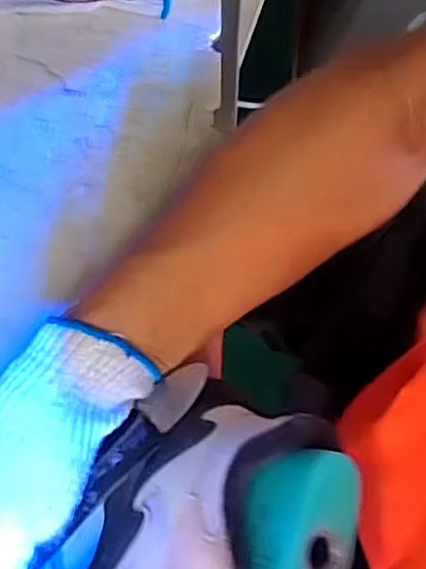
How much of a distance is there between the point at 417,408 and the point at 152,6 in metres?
0.305

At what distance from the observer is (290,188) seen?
1.052 feet

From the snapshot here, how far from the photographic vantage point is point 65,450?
0.930 feet

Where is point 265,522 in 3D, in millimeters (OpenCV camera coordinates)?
(18, 88, 266)

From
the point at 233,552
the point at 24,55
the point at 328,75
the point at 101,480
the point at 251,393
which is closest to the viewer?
the point at 233,552

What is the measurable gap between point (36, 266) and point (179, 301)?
4.61 inches

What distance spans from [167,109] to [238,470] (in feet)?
0.773

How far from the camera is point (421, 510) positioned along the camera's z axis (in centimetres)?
43.2

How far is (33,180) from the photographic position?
1.298 ft

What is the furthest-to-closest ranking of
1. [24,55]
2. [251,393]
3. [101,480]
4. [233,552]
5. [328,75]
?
[251,393] → [24,55] → [328,75] → [101,480] → [233,552]

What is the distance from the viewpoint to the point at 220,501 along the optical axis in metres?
0.276

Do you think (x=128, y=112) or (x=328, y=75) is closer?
(x=328, y=75)

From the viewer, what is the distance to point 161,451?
31.6 centimetres

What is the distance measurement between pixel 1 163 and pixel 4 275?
0.073 m

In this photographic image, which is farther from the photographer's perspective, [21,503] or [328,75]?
[328,75]

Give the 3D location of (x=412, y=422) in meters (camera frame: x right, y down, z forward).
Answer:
(0.116, 0.079, 0.428)

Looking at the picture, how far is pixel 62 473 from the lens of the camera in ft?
0.923

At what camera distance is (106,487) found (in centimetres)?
30.9

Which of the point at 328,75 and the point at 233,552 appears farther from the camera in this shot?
the point at 328,75

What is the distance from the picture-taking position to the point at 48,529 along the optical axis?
0.278 metres

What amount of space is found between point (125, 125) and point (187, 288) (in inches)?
5.80

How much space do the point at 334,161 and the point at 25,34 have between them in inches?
8.95

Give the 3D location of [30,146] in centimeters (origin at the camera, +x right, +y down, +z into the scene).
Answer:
(-11.9, -8.9, 39.8)
